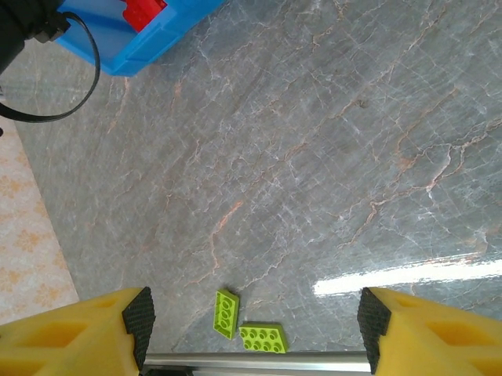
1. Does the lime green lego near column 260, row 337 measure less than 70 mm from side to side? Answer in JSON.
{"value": true}
